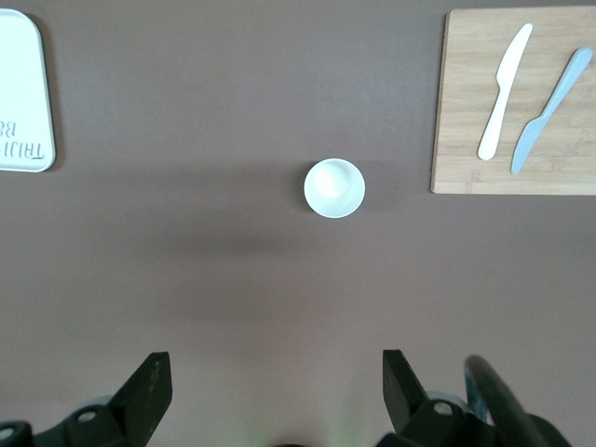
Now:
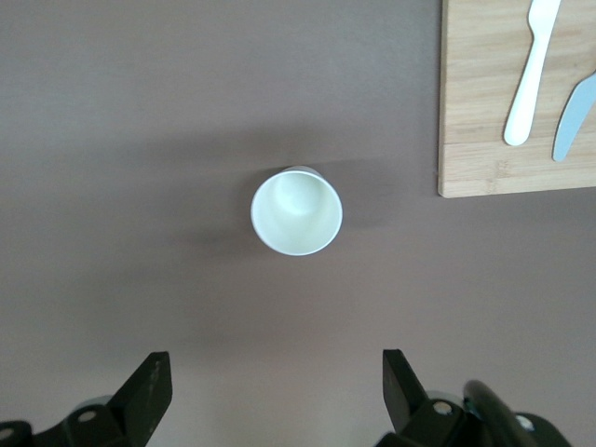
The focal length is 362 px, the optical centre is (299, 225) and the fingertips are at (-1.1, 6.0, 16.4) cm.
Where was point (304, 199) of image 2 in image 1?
[338, 182]
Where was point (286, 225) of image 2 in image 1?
[323, 196]
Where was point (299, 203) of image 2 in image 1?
[334, 184]
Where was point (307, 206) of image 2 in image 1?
[340, 187]
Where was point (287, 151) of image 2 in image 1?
[328, 150]
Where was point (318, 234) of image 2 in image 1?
[346, 204]
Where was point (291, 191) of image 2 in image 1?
[331, 174]
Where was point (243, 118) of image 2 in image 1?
[300, 123]
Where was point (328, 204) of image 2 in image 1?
[354, 186]
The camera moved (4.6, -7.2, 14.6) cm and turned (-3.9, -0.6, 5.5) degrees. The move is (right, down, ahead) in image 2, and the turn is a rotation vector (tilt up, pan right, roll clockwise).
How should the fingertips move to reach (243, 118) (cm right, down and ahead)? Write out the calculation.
Match in image 1: (300, 123)
Lens distortion: small
With the camera's turn undone = (300, 123) rotated by (3.9, 0.6, -5.5) degrees = (293, 96)
Parallax in x = 293 - 243 = 50 px
Pixels from centre = 293 - 299 = -6 px
Depth = (focal length × move right - pixels from centre × move ahead) / parallax = (362 × 4.6 - (-6) × 14.6) / 50 = (1665.2 - (-87.6)) / 50 = 1752.8 / 50 = 35.1 cm
Right of the camera = (x - centre x) × depth / focal length = (243 - 299) × 35.1 / 362 = -5.4 cm
Down from the camera = (y - centre y) × depth / focal length = (118 - 225) × 35.1 / 362 = -10.4 cm
From the fingertips = (right, down, depth) - fingertips = (-5.4, -10.4, 35.1) - (-1.1, 6.0, 16.4) = (-4.3, -16.4, 18.7) cm
Would the fingertips close on that exact spot? no
